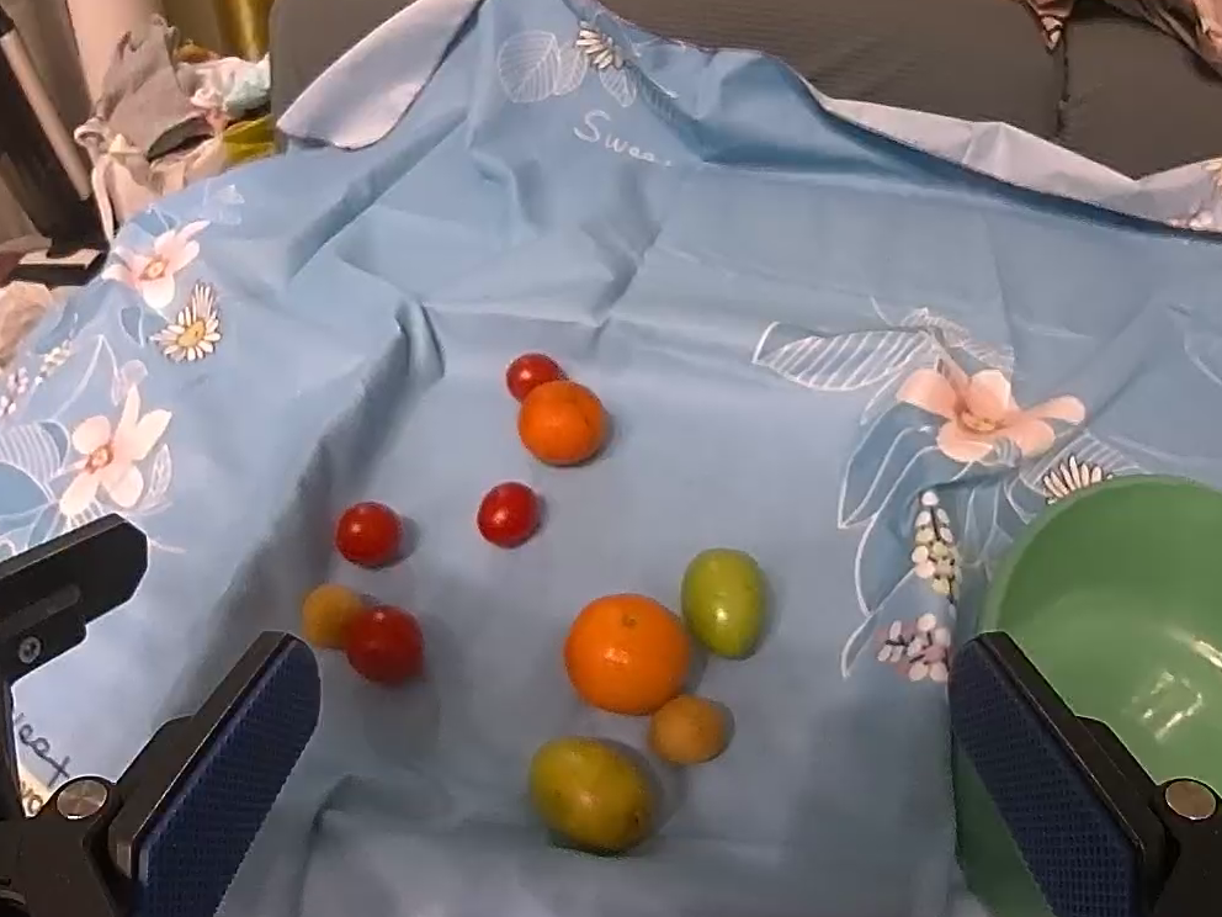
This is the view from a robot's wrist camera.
True or false: from the camera, it is false that the green fruit located at (724, 603) is right of the red tomato located at (532, 374)?
false

Setting something down next to the red tomato located at (532, 374) but not between the green fruit located at (724, 603) and the red tomato located at (532, 374), which side of the red tomato located at (532, 374) should it go, right or left?
left

From the camera's view, the space between the small yellow fruit located at (331, 615) and the green-yellow fruit located at (590, 791) lies on which side of the green-yellow fruit located at (590, 791), right or left?
left

If the large orange located at (627, 652) were pushed straight toward the small yellow fruit located at (331, 615), which way would it move from the camera's view, right or left?
left

